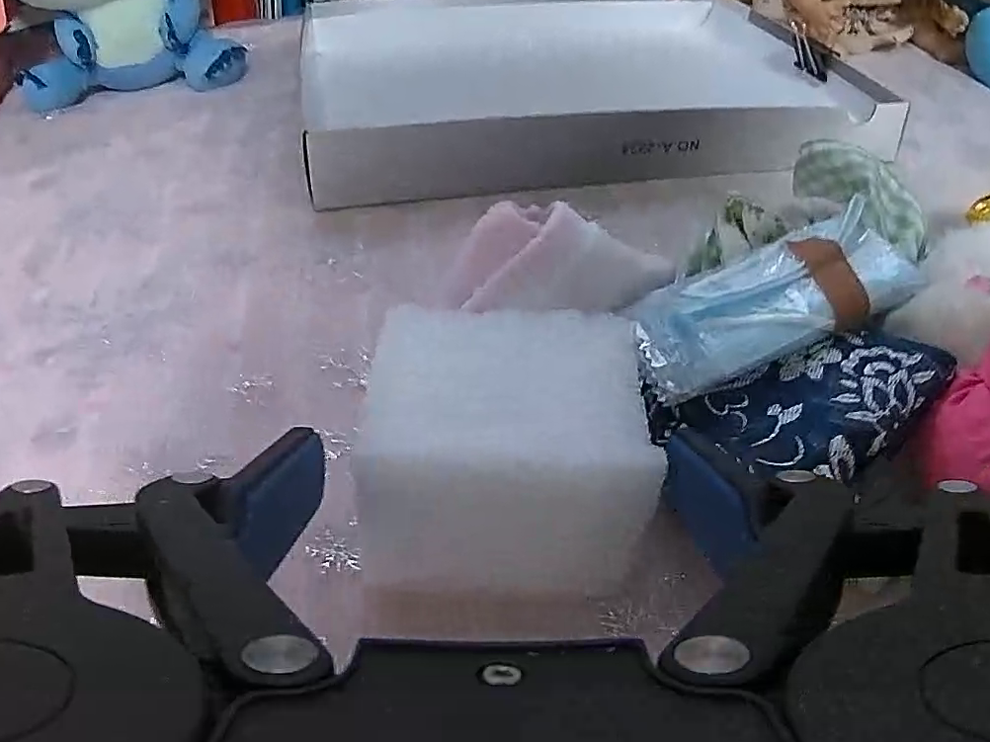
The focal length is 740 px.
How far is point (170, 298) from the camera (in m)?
0.252
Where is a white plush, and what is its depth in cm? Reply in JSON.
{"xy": [979, 272], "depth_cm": 19.7}
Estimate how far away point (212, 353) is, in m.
0.230
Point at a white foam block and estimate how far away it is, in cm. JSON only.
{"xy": [500, 419], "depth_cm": 14.7}
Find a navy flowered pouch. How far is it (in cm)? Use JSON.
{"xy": [796, 395], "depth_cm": 16.6}
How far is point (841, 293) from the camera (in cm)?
18.2
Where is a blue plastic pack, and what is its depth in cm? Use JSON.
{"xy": [772, 301], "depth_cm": 18.2}
